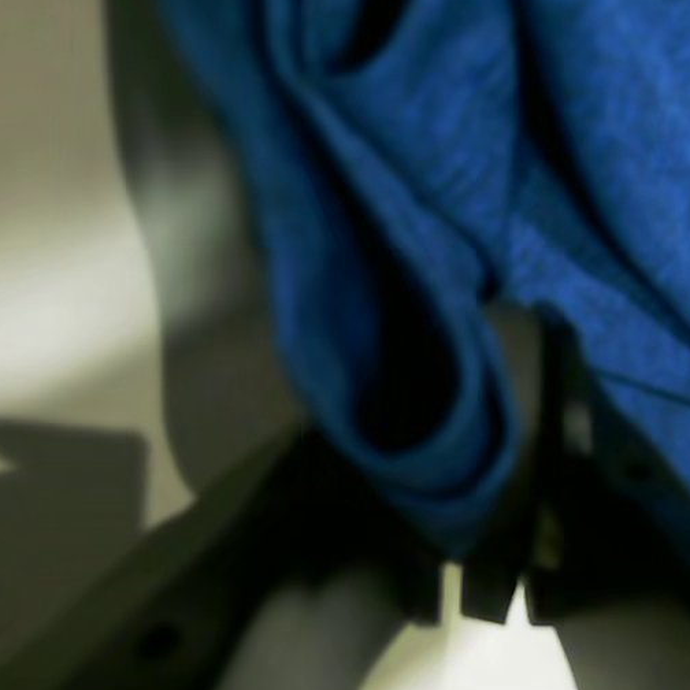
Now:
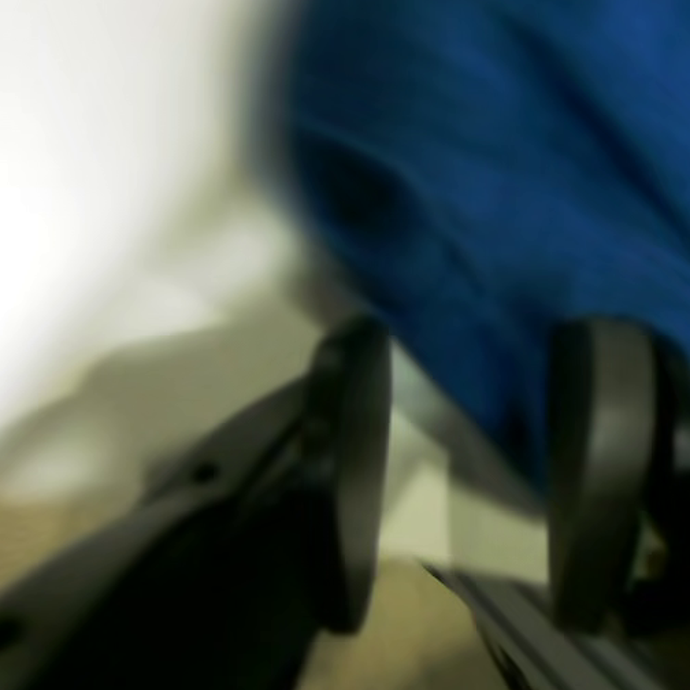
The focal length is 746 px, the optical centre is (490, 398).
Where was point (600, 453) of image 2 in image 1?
moved
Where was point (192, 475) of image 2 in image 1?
on the gripper
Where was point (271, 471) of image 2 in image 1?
on the gripper
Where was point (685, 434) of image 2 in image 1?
on the gripper
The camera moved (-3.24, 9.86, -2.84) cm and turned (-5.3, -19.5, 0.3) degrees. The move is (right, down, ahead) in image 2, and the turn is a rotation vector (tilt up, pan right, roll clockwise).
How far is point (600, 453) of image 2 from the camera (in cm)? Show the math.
Match in image 1: it moved, so can't triangulate
Estimated depth ~ 8.7 cm
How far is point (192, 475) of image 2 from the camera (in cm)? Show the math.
Match in image 1: it moves with the camera, so can't triangulate
Estimated depth ~ 8.3 cm
